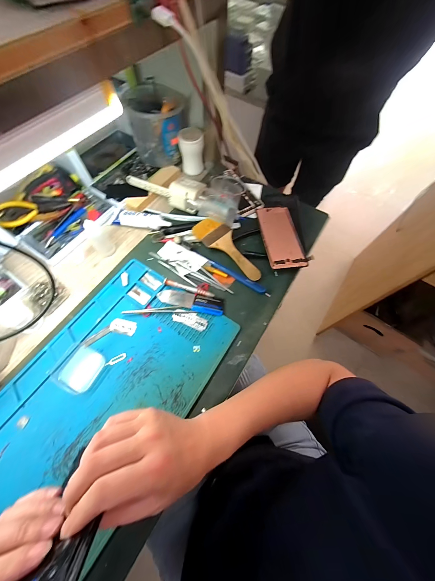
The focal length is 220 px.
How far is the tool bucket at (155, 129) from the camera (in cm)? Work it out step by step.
Edges: (153, 81), (153, 167)
Actual size ≈ 19.6 cm
Size in pixels = 167 - 81 = 86 px
Depth = focal length · actual size / size in pixels = 220 · 19.6 / 86 = 50.1 cm
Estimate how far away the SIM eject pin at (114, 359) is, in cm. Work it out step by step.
Edges: (105, 365), (126, 355)
Actual size ≈ 3.7 cm
Size in pixels = √((126 - 105)² + (365 - 355)²) = 23 px
Depth = focal length · actual size / size in pixels = 220 · 3.7 / 23 = 35.4 cm
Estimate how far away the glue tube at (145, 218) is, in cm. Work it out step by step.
Edges: (115, 217), (171, 225)
Actual size ≈ 11.8 cm
Size in pixels = √((171 - 115)² + (225 - 217)²) = 57 px
Depth = focal length · actual size / size in pixels = 220 · 11.8 / 57 = 45.5 cm
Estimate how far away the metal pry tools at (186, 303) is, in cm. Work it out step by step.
Edges: (157, 293), (223, 309)
Actual size ≈ 12.2 cm
Size in pixels = √((223 - 157)² + (309 - 293)²) = 68 px
Depth = focal length · actual size / size in pixels = 220 · 12.2 / 68 = 39.5 cm
